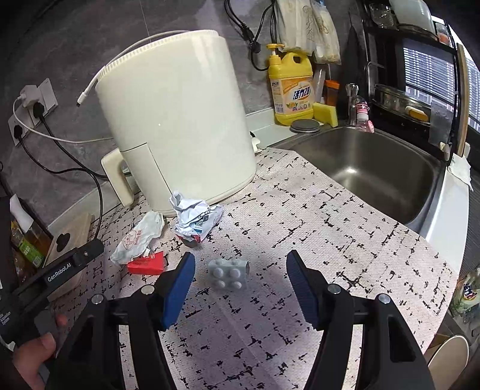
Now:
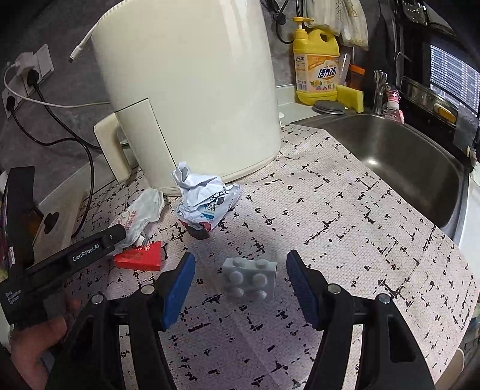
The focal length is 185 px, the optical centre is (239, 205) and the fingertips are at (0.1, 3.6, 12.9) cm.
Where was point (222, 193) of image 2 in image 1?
[207, 212]
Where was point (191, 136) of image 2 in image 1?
[181, 170]
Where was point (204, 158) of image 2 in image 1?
[193, 186]
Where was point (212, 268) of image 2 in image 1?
[202, 269]
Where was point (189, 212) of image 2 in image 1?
[183, 228]
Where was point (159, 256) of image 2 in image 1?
[162, 263]
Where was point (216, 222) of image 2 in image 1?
[205, 235]
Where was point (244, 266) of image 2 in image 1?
[223, 264]
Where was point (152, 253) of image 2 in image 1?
[157, 261]
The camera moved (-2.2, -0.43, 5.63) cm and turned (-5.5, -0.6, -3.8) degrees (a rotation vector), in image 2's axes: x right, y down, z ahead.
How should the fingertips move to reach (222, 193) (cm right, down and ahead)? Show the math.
Match in image 1: (207, 212)
Lens distortion: small
With the camera's turn undone = (207, 212) rotated by (5.5, 0.6, 3.8) degrees = (209, 192)
Parallax in x = 209 - 222 = -13 px
Pixels from centre = 209 - 239 = -30 px
Depth = (focal length * move right - pixels from centre * move ahead) / parallax = (185 * (-2.2) - (-30) * 5.63) / (-13) = (-407 - (-168.9)) / (-13) = -238.1 / (-13) = 18.3 cm
Right of the camera = (x - centre x) * depth / focal length = (222 - 239) * 18.3 / 185 = -1.7 cm
Down from the camera = (y - centre y) * depth / focal length = (193 - 205) * 18.3 / 185 = -1.2 cm
Offset = (right, down, depth) - fingertips = (-1.7, -1.2, 18.3) - (0.1, 3.6, 12.9) = (-1.8, -4.8, 5.4) cm
Between the fingers? no
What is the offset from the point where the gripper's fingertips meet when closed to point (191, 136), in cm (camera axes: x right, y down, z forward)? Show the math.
Match in image 1: (181, 170)
Lens distortion: too large to triangulate
Estimated depth ~ 17.1 cm
Right of the camera ~ -4.8 cm
Down from the camera ~ -6.9 cm
Offset = (right, down, depth) - fingertips = (-4.8, -6.9, 17.1) - (0.1, 3.6, 12.9) = (-4.9, -10.5, 4.2) cm
Between the fingers? no
